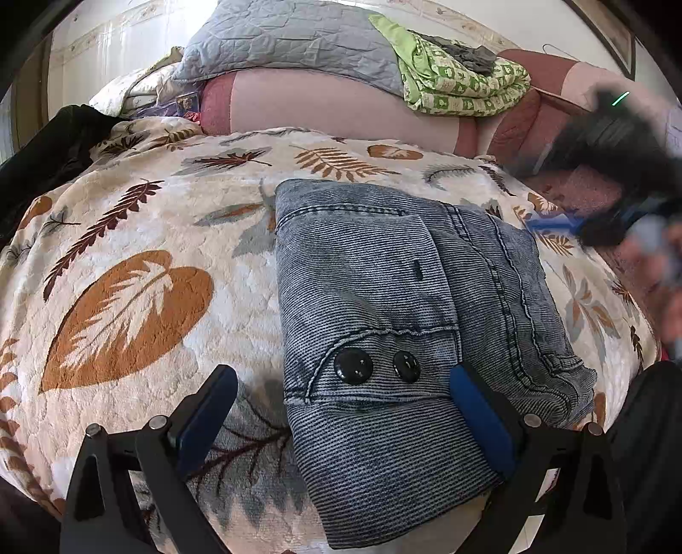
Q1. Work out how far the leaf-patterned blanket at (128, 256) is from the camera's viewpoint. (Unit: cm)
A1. 16.9

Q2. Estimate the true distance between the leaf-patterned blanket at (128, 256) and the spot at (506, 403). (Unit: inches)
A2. 10.5

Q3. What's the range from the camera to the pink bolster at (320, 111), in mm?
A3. 526

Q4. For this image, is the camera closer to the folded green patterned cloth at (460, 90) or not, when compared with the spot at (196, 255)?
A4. No

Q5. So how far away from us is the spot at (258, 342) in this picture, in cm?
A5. 13.9

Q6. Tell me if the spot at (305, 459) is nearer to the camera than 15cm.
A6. Yes

